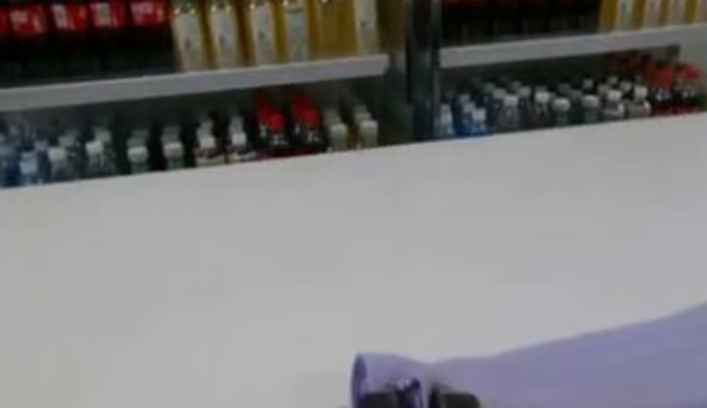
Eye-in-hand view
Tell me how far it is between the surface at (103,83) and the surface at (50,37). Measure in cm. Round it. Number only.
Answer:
13
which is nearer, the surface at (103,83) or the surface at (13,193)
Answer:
surface at (13,193)
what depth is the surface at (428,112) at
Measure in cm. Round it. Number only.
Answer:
131
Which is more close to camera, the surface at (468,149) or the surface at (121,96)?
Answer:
surface at (468,149)
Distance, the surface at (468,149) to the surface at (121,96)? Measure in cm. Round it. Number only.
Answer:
93
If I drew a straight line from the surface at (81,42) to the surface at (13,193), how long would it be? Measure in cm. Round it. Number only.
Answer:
83
